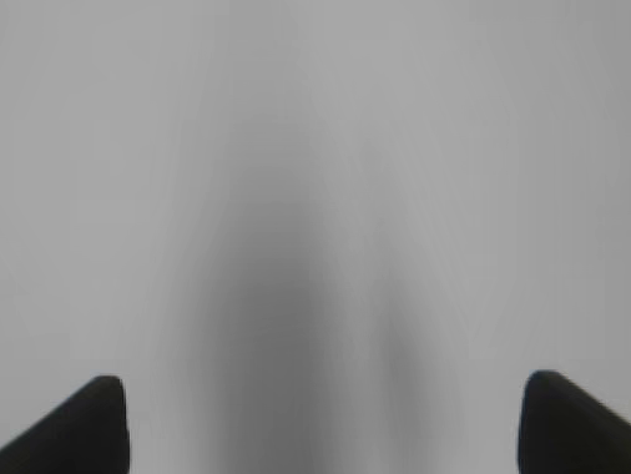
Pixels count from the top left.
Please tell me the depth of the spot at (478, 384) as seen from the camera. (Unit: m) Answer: The range from the camera to the spot at (478, 384) is 0.298 m.
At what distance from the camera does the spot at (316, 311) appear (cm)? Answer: The depth of the spot at (316, 311) is 32.1 cm.
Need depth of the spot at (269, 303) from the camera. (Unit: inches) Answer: The range from the camera to the spot at (269, 303) is 12.8 in.
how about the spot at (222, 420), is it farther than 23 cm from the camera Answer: Yes
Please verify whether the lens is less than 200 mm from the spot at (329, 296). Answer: No
